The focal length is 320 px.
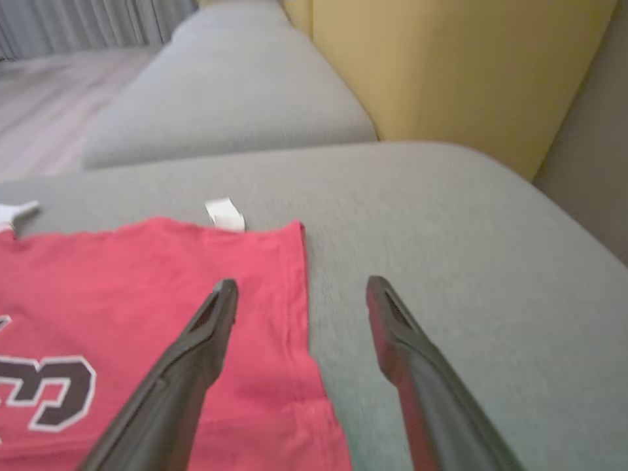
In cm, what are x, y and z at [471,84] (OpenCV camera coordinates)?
(24.4, -23.4, 52.6)

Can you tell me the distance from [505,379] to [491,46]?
493mm

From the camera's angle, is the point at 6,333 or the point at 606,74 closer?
the point at 6,333

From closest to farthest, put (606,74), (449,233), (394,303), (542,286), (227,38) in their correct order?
1. (394,303)
2. (542,286)
3. (449,233)
4. (606,74)
5. (227,38)

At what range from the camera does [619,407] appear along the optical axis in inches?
7.13

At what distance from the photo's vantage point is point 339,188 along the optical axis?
351mm

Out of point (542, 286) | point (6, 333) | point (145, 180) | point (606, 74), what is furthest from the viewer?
point (606, 74)

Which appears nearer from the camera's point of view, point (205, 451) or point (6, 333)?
point (205, 451)

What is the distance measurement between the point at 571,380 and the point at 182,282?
0.268 m

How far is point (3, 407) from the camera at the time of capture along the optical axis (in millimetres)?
168

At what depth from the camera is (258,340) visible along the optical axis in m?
0.202

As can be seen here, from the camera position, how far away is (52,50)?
2.937 metres

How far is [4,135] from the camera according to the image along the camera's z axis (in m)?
1.502

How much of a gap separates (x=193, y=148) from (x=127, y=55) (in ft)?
9.558

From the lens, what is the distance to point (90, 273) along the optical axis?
241 mm

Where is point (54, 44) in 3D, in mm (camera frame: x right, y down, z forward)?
(-2418, -1795, 2917)

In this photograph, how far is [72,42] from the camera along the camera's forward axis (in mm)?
2946

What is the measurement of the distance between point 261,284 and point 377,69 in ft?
1.879

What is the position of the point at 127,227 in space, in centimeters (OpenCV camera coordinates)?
(-16.1, -0.7, 27.0)

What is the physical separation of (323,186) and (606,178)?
1.697ft

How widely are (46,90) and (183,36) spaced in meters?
1.565

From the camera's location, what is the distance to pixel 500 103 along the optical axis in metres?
0.552

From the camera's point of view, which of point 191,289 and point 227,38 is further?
point 227,38
